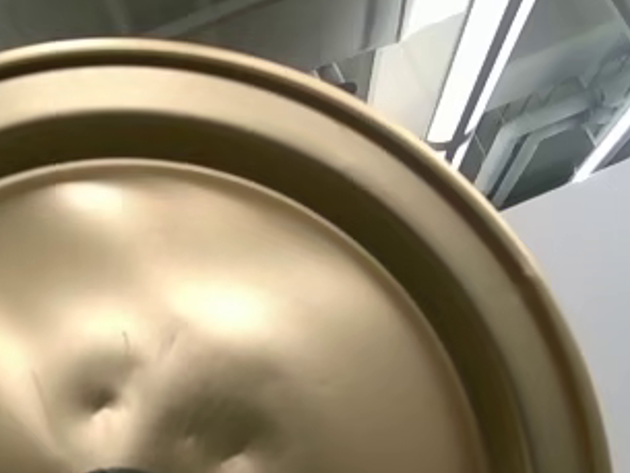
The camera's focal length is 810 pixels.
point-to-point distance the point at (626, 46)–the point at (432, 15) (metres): 1.99
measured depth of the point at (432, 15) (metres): 2.70
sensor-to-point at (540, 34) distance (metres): 3.97
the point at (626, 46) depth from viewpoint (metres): 4.30
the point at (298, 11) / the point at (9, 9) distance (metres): 0.83
